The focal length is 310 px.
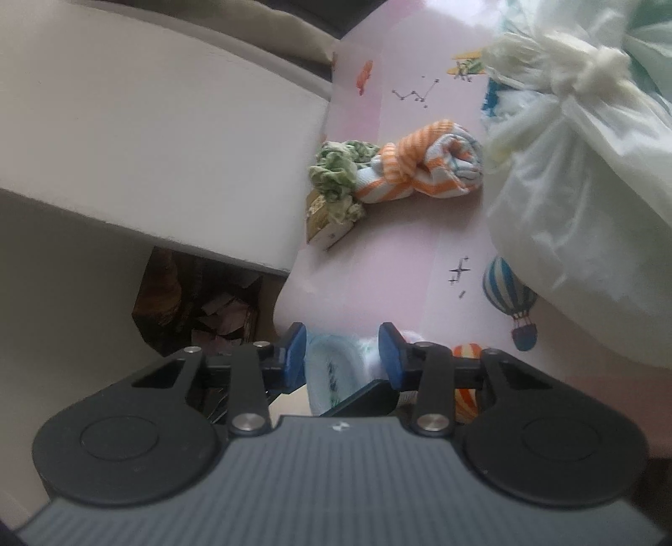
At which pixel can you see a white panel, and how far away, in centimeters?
(160, 139), 35.7 centimeters

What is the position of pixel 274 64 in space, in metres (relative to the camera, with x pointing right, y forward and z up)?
(-0.117, 0.457, 0.361)

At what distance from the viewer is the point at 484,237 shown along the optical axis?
19.7 cm

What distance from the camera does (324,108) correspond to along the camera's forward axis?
1.721 ft

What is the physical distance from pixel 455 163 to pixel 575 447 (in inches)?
7.89

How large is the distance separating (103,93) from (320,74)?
402 mm

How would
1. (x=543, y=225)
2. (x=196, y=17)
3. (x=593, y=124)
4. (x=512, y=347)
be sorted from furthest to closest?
(x=196, y=17), (x=512, y=347), (x=543, y=225), (x=593, y=124)

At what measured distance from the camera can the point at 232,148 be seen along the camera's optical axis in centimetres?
42.5

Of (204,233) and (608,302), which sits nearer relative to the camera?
(608,302)

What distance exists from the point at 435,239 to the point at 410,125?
0.627 feet

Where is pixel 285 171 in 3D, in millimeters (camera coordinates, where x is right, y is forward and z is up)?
(-89, 481, 157)

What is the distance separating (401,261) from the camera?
265mm

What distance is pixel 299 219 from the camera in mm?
498

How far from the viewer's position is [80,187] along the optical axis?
293mm

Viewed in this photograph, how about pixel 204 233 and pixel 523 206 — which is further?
pixel 204 233

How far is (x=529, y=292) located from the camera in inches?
6.25

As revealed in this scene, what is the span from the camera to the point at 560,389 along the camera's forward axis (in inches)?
2.42

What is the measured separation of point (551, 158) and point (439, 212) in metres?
0.14
